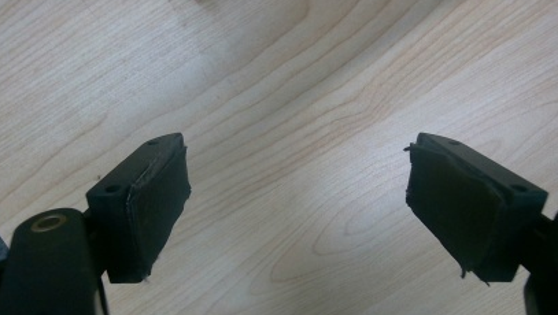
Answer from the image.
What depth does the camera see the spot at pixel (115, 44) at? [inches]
I'd say 6.5 inches.
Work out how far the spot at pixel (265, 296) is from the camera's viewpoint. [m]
0.174 metres, roughly.
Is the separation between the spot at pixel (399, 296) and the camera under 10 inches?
Yes.
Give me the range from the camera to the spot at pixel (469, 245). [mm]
Looks like 79 millimetres.
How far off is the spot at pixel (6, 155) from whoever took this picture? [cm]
It's about 16.7 centimetres away.
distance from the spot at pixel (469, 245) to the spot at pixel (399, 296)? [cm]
I'd say 11.6 centimetres.
